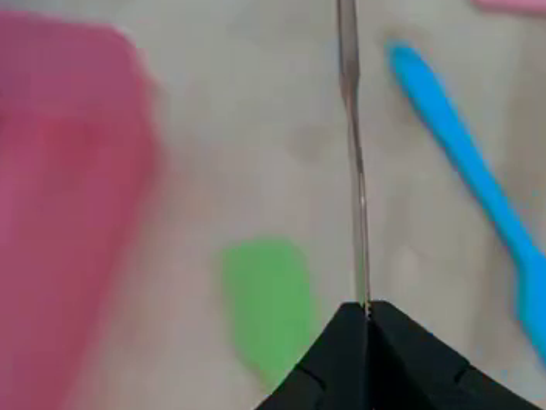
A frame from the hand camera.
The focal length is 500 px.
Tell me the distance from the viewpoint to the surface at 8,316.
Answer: 24.3 cm
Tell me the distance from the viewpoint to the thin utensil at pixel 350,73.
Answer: 28.5 cm
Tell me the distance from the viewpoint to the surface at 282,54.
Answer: 29.3 cm
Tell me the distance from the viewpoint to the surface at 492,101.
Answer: 27.2 cm
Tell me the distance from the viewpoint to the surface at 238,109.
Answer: 28.1 cm
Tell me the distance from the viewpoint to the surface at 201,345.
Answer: 23.1 cm
